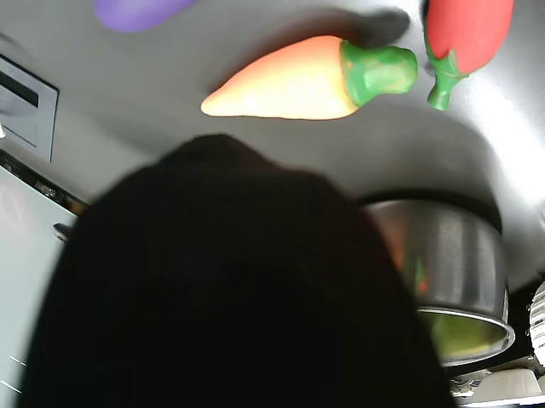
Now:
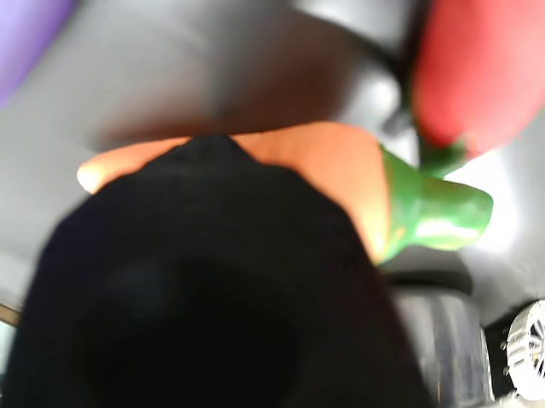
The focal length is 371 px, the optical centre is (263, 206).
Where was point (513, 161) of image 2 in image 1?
[518, 97]
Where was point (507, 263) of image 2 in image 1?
[529, 205]
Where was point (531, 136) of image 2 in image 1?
[529, 78]
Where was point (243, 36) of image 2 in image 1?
out of view
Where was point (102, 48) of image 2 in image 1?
out of view
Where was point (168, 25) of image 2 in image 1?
out of view
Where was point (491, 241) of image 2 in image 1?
[512, 174]
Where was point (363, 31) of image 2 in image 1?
out of view
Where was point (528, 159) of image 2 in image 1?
[531, 98]
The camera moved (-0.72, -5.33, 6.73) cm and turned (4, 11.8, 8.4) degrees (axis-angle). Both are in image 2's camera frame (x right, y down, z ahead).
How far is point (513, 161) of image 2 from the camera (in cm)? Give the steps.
In image 1: (518, 97)
Lens distortion: too large to triangulate
Depth: about 13.6 cm
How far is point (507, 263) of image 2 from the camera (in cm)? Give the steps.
In image 1: (529, 205)
Lens distortion: too large to triangulate
Depth: about 21.8 cm
